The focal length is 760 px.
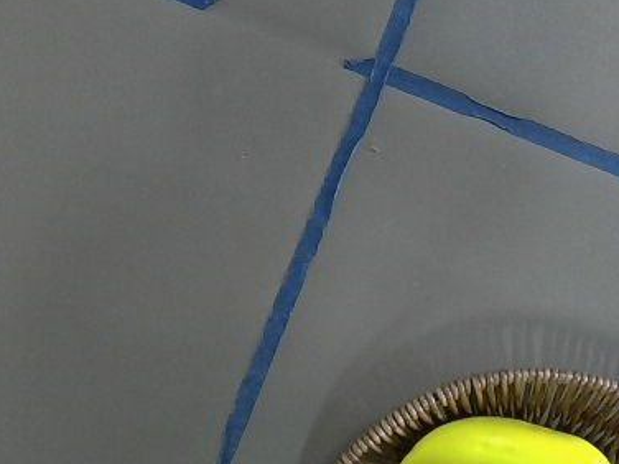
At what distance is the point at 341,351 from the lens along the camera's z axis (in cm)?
37.7

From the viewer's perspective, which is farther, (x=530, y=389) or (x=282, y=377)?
(x=282, y=377)

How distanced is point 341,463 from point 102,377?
0.429 feet

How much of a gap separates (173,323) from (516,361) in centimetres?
17.1

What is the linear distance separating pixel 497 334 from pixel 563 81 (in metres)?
0.13

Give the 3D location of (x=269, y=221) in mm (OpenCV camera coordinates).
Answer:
(-20, -5, 380)

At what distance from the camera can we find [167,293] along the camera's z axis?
38.3 centimetres

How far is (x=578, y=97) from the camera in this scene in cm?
37.2

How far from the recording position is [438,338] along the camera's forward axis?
37.5cm

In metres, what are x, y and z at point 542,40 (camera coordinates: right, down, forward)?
(0.116, -0.095, 0.373)

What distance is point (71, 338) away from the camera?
0.39 meters

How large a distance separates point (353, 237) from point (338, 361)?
0.203 feet

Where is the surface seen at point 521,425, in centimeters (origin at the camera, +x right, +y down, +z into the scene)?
(9.3, 8.5, 32.8)

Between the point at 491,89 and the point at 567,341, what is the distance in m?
0.13

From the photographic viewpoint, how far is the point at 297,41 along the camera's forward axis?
0.38 m

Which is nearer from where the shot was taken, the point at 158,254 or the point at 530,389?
the point at 530,389

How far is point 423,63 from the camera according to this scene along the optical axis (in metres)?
0.38

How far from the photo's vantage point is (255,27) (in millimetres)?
381

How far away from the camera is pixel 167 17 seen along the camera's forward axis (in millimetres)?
384

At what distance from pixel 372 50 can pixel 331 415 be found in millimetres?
183
